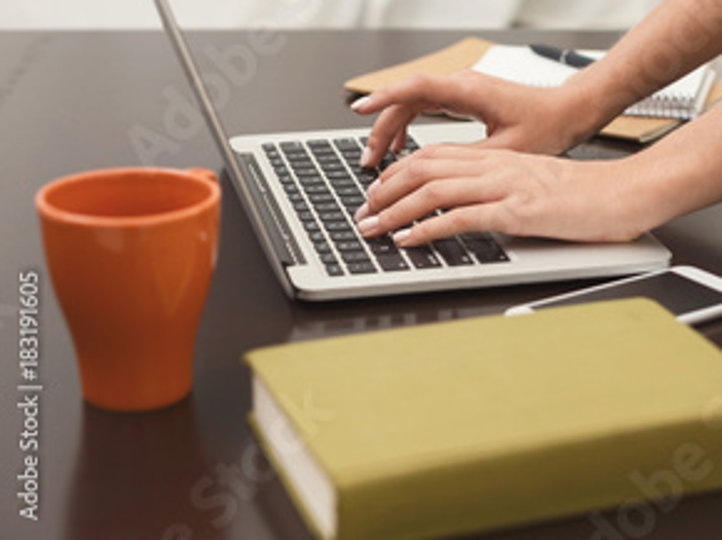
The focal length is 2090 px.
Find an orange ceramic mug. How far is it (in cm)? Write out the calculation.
Location: (133, 277)
Edge pixels: (130, 170), (135, 409)
Apparent size = √((135 - 130)² + (409 - 170)²) = 239 px
Physical size ≈ 10.3 cm
Depth = focal length × physical size / apparent size = 2090 × 10.3 / 239 = 90.1 cm
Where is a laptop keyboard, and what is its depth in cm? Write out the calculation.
Location: (337, 202)
Edge pixels: (265, 155), (504, 262)
Apparent size = √((504 - 265)² + (262 - 155)²) = 262 px
Physical size ≈ 14.3 cm
Depth = focal length × physical size / apparent size = 2090 × 14.3 / 262 = 114.1 cm
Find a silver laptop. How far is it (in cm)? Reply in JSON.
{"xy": [334, 187], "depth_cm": 116.8}
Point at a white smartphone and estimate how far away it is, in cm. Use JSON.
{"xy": [665, 292], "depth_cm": 105.6}
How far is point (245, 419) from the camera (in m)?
0.926
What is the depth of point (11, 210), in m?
1.134
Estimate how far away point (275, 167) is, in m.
1.195
